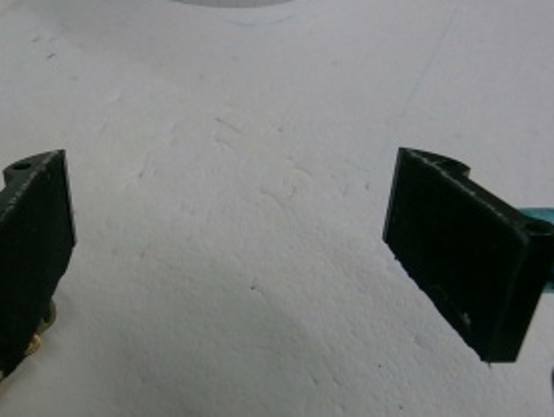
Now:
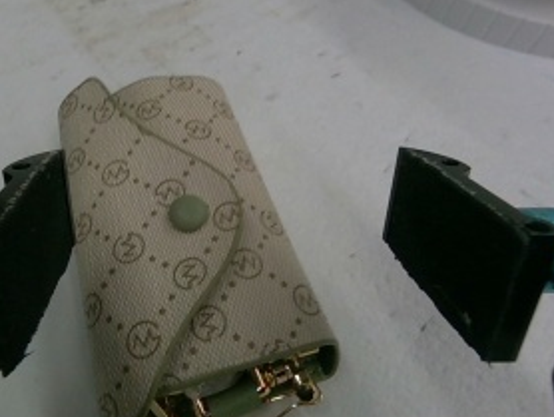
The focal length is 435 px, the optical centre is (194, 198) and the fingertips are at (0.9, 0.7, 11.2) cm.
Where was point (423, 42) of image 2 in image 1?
[130, 12]
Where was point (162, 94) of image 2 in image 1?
out of view
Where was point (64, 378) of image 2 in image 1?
out of view
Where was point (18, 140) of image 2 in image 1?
out of view
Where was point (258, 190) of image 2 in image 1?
out of view
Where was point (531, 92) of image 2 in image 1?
[220, 38]
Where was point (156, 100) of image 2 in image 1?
out of view
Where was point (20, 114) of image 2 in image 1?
out of view
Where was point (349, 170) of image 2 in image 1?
[68, 138]
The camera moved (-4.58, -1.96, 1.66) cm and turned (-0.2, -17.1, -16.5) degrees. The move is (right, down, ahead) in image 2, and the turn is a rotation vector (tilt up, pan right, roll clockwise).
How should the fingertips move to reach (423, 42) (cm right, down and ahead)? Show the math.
Match in image 1: (130, 12)
Lens distortion: small
Corrected for the turn = (130, 12) rotated by (0.2, 17.1, 16.5) degrees = (316, 15)
Parallax in x = 316 - 423 = -107 px
Pixels from centre = 316 - 194 = 122 px
Depth = (focal length * move right - pixels from centre * move ahead) / parallax = (435 * (-4.58) - 122 * 1.66) / (-107) = (-1992.3 - 202.52) / (-107) = -2194.82 / (-107) = 20.5 cm
Right of the camera = (x - centre x) * depth / focal length = (423 - 194) * 20.5 / 435 = 10.8 cm
Down from the camera = (y - centre y) * depth / focal length = (42 - 198) * 20.5 / 435 = -7.4 cm
From the fingertips = (right, down, depth) - fingertips = (10.8, -7.4, 20.5) - (0.9, 0.7, 11.2) = (9.9, -8.1, 9.3) cm
Between the fingers? no
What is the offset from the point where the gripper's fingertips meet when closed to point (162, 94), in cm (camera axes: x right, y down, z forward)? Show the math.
Match in image 1: out of view, so can't triangulate
Depth by eye ≈ 14.1 cm
Right of the camera = (x - centre x) * depth / focal length = (162 - 194) * 14.1 / 435 = -1.0 cm
Down from the camera = (y - centre y) * depth / focal length = (94 - 198) * 14.1 / 435 = -3.4 cm
From the fingertips = (right, down, depth) - fingertips = (-1.0, -3.4, 14.1) - (0.9, 0.7, 11.2) = (-1.9, -4.1, 2.9) cm
Between the fingers? no
